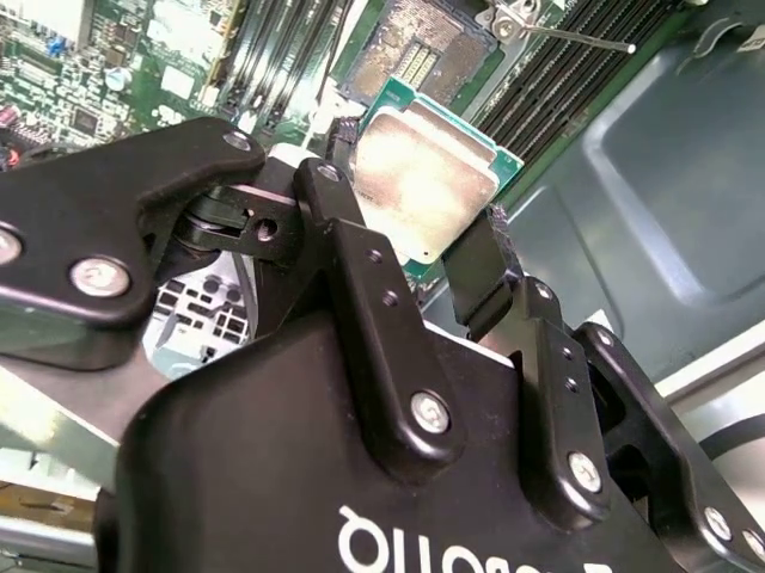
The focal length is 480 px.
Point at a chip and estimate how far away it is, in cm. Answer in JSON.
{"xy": [424, 191], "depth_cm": 14.6}
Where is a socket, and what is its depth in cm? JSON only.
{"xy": [412, 48], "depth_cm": 21.3}
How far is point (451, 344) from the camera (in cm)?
9.5
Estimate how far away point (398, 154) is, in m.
0.139
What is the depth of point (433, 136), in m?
0.138
